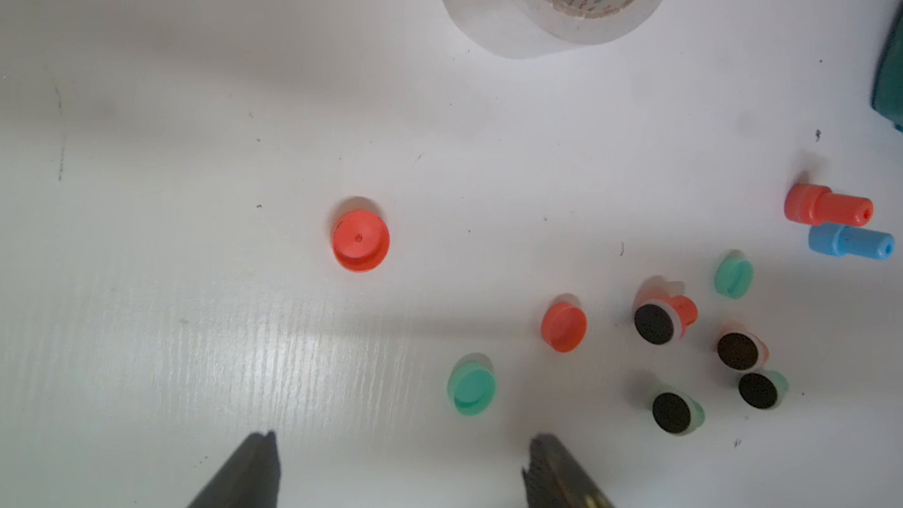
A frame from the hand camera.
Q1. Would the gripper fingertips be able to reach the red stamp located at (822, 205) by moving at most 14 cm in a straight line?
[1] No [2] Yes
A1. 1

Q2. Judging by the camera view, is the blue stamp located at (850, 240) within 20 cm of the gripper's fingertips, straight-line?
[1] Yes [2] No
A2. 2

